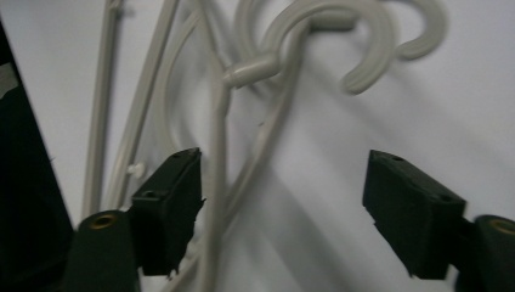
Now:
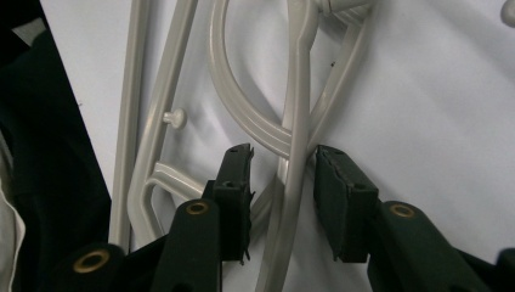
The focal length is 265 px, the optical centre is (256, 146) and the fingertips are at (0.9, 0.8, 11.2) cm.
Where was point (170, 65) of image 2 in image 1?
[134, 125]
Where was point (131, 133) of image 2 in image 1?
[95, 181]
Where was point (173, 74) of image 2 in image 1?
[136, 133]
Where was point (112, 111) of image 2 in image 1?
[82, 164]
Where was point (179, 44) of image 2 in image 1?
[141, 108]
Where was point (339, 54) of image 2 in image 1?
[266, 116]
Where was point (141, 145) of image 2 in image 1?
[106, 192]
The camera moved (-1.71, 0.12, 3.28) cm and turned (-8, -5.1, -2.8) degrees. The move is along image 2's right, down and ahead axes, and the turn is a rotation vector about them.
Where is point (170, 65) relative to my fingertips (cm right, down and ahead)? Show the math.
Same point in image 1: (134, 125)
Lens distortion: small
With the camera's turn undone = (134, 125) rotated by (8, 5.1, 2.8) degrees = (161, 83)
Shift in y = 83 − 65 = 18 px
Pixels from centre = 83 − 146 = -63 px
Depth = (focal length × move down − pixels from centre × move ahead) ÷ shift = (265 × 0.12 − (-63) × 3.28) ÷ 18 = (31.8 − (-206.64)) ÷ 18 = 238.44 ÷ 18 = 13.2 cm
Right of the camera = (x − centre x) × depth ÷ focal length = (170 − 256) × 13.2 ÷ 265 = -4.3 cm
Down from the camera = (y − centre y) × depth ÷ focal length = (65 − 146) × 13.2 ÷ 265 = -4.0 cm
From the fingertips = (right, down, depth) − fingertips = (-4.3, -4.0, 13.2) − (0.9, 0.8, 11.2) = (-5.2, -4.8, 2.0) cm
Between the fingers? no
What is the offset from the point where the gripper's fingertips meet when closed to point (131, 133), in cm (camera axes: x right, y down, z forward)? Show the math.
Same point in image 1: (95, 181)
Lens distortion: small
With the camera's turn undone = (95, 181) rotated by (8, 5.1, 2.8) degrees = (126, 136)
Shift in x = 126 − 131 = -5 px, too small to triangulate
Estimated depth ≈ 13.6 cm
Right of the camera = (x − centre x) × depth ÷ focal length = (131 − 256) × 13.6 ÷ 265 = -6.4 cm
Down from the camera = (y − centre y) × depth ÷ focal length = (133 − 146) × 13.6 ÷ 265 = -0.7 cm
From the fingertips = (right, down, depth) − fingertips = (-6.4, -0.7, 13.6) − (0.9, 0.8, 11.2) = (-7.3, -1.5, 2.4) cm
Between the fingers? no
